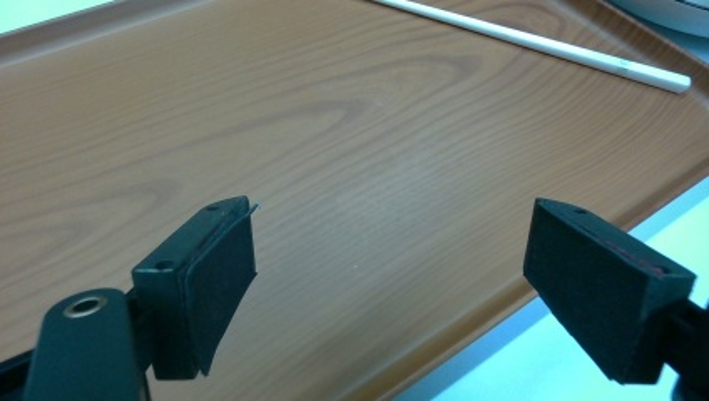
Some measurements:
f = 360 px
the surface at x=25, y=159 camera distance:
0.18 meters
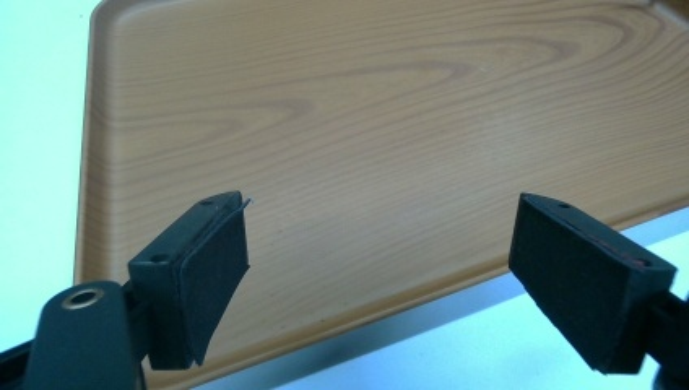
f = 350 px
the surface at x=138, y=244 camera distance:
0.16 meters
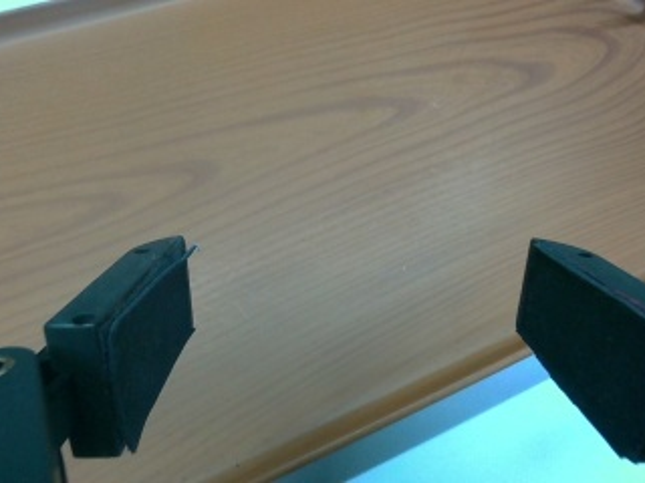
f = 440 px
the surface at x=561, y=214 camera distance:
0.18 meters
